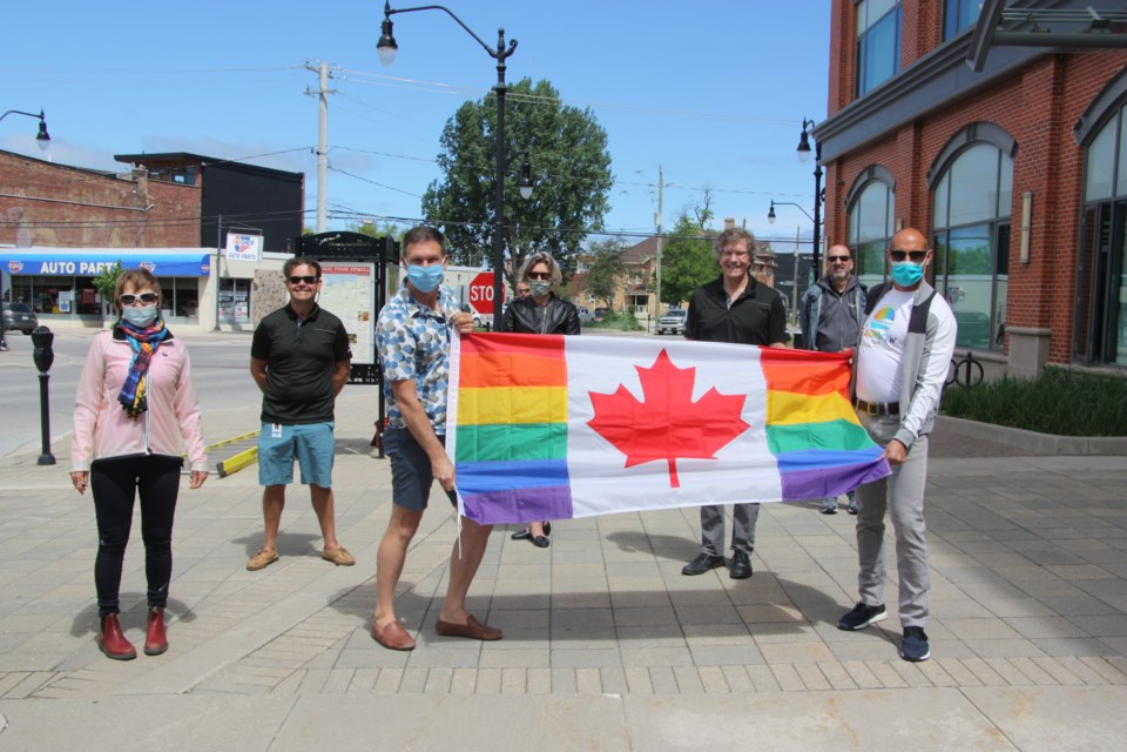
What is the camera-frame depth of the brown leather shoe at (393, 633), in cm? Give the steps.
Edge pixels: (371, 637), (412, 637)
Actual size across the view ≈ 20.1 cm
Apparent size = 412 − 371 = 41 px
Focal length ≈ 930 px
Depth = focal length × actual size ÷ apparent size = 930 × 20.1 ÷ 41 = 455.9 cm
